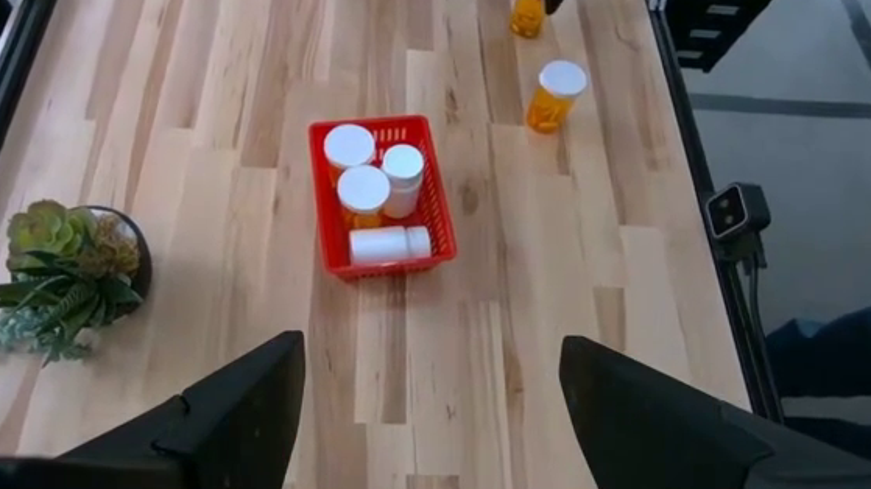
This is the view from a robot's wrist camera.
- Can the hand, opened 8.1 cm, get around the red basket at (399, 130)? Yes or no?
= No
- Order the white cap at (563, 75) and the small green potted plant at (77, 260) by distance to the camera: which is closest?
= small green potted plant
